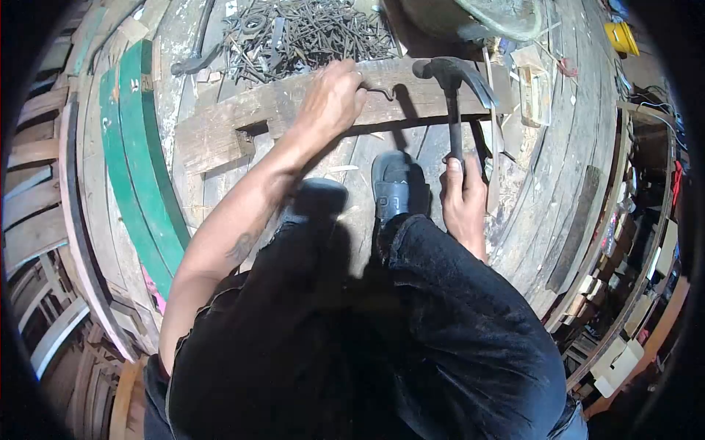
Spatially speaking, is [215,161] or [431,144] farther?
[431,144]

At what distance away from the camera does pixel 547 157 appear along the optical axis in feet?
1.643

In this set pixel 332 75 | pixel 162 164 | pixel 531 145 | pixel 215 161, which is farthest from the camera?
pixel 531 145

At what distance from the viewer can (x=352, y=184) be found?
1.588ft

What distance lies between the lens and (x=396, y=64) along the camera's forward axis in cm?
31.0

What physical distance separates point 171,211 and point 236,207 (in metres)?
0.377

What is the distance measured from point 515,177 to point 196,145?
78.3 centimetres

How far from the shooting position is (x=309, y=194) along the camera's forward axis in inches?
17.21

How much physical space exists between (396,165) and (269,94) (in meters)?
0.281

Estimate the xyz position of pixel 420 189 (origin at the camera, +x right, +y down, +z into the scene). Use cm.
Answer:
(15.9, -8.0, 48.5)

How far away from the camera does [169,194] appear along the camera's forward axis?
1.398 feet

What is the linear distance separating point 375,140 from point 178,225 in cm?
52.4

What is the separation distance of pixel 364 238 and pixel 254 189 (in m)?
0.340

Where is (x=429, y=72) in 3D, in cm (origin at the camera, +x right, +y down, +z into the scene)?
(10.2, -19.4, 22.6)

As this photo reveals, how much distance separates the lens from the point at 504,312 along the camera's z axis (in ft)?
0.560

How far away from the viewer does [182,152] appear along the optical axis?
0.332 metres

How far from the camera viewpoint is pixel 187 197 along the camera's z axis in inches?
17.69

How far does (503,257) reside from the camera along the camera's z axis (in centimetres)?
62.0

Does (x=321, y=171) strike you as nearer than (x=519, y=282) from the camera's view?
Yes

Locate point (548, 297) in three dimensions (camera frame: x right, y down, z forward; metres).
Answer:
(1.019, 0.375, 0.774)

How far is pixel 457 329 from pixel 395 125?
0.397 m

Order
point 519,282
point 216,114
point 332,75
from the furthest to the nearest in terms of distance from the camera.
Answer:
point 519,282, point 216,114, point 332,75
